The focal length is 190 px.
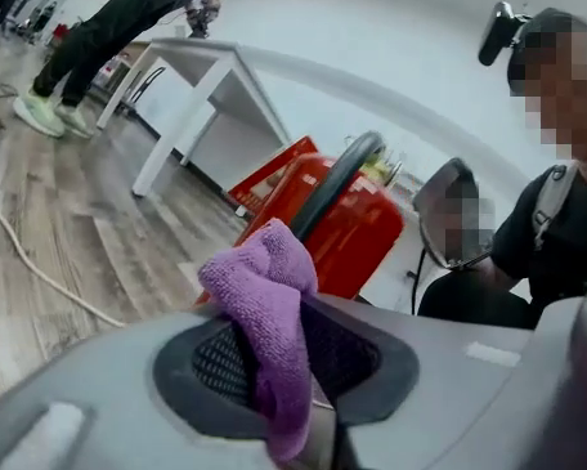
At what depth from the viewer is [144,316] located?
324mm

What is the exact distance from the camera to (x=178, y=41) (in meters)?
0.61

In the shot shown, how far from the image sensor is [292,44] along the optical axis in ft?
4.25

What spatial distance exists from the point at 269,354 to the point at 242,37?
2.66m

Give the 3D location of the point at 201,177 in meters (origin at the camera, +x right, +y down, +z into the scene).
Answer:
(-0.866, -0.529, 1.649)

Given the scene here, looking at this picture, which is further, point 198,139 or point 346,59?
point 198,139

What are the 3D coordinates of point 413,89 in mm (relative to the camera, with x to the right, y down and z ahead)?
(909, -1012, 1059)

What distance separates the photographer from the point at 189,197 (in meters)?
1.09

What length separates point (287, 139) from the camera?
1.29 m

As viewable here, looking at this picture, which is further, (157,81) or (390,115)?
(157,81)

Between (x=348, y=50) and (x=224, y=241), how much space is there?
1.78 m

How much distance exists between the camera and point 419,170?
1184 mm

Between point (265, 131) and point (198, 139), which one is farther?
point (198, 139)

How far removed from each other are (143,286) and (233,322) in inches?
17.21

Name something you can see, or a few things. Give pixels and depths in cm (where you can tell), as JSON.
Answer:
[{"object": "extinguisher", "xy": [366, 231]}, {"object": "cloth", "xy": [272, 321], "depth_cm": 8.6}, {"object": "white table", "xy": [205, 80], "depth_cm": 56.0}]

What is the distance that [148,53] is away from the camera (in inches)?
28.57

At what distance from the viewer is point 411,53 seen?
1039mm

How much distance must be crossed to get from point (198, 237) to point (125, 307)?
0.49m
